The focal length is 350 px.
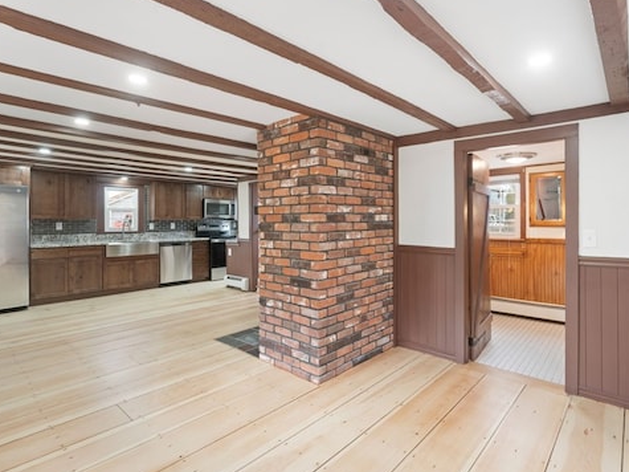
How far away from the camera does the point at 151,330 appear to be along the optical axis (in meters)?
4.42

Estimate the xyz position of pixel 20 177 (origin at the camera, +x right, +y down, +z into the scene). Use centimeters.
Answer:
(-436, -89, 544)

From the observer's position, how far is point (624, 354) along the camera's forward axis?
245 cm

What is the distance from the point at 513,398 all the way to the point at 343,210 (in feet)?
6.36

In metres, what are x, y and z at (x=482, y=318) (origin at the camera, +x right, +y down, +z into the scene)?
(1.74, 0.85, 3.64)

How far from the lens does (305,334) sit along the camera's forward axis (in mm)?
2983

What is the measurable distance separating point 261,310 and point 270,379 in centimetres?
65

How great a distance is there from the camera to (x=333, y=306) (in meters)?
3.01

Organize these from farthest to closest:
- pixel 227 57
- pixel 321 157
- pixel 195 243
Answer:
pixel 195 243 > pixel 321 157 > pixel 227 57

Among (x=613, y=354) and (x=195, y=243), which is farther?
(x=195, y=243)

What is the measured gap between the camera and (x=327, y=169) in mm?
2908

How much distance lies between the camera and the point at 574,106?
2529 millimetres

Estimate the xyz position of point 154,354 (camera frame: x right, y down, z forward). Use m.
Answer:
(-1.58, 1.16, 3.64)

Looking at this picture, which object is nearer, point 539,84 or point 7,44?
point 7,44

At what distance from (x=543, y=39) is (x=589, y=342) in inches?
87.5

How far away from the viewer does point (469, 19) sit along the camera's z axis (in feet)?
4.75

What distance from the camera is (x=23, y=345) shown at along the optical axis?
3.96 m

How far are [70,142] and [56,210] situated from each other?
9.21 ft

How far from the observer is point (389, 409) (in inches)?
99.2

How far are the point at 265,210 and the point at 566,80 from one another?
97.2 inches

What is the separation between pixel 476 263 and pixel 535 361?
41.1 inches

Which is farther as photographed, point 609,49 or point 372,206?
point 372,206

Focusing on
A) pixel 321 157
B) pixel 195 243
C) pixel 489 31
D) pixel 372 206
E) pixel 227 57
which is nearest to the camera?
pixel 489 31
